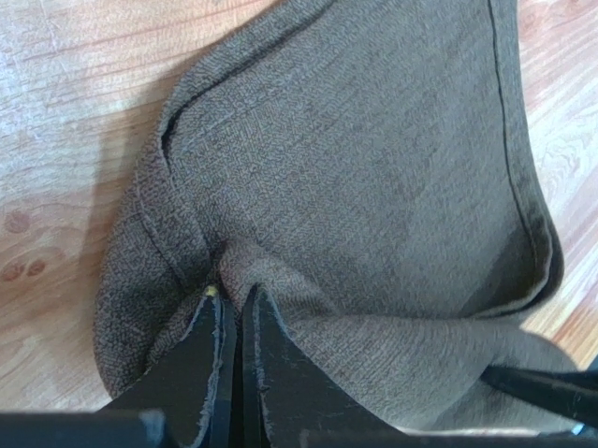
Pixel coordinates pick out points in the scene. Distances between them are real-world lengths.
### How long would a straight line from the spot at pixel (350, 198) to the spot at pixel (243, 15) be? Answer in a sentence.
Taking depth into account, the spot at pixel (350, 198) and the spot at pixel (243, 15) are 2.8 inches apart.

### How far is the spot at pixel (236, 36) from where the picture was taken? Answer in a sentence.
The photo places the spot at pixel (236, 36) at a depth of 6.1 inches.

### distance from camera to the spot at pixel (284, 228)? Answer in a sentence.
The range from the camera to the spot at pixel (284, 228) is 7.1 inches.

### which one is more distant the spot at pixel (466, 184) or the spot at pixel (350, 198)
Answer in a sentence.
Between the spot at pixel (466, 184) and the spot at pixel (350, 198), the greater distance from the camera belongs to the spot at pixel (466, 184).

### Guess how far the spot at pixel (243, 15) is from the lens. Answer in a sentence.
The depth at the spot at pixel (243, 15) is 6.1 inches.

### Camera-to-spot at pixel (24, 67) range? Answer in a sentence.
In this image, the depth of the spot at pixel (24, 67) is roughly 4.6 inches.

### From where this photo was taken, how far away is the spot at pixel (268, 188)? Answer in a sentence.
From the viewpoint of this photo, the spot at pixel (268, 188) is 6.9 inches away.

